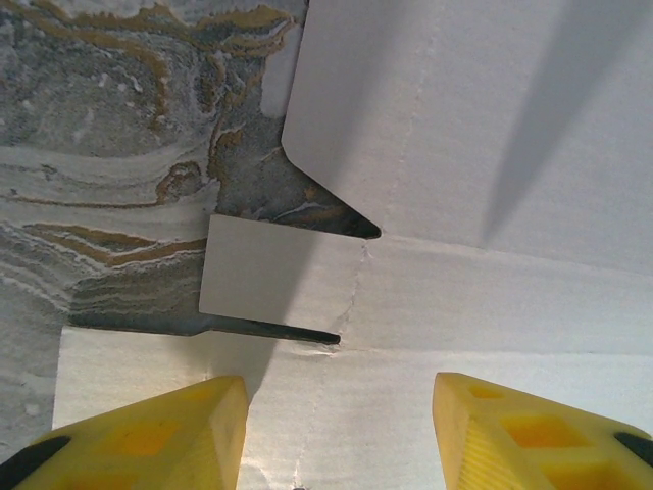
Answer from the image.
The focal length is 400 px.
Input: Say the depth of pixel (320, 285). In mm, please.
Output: roughly 93 mm
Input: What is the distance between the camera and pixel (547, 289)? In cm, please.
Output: roughly 11.6 cm
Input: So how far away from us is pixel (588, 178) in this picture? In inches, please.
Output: roughly 4.4 in
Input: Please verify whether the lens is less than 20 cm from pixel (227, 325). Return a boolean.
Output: true
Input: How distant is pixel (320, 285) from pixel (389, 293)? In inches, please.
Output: roughly 0.7 in
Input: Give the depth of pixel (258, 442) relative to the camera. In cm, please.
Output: roughly 9.9 cm
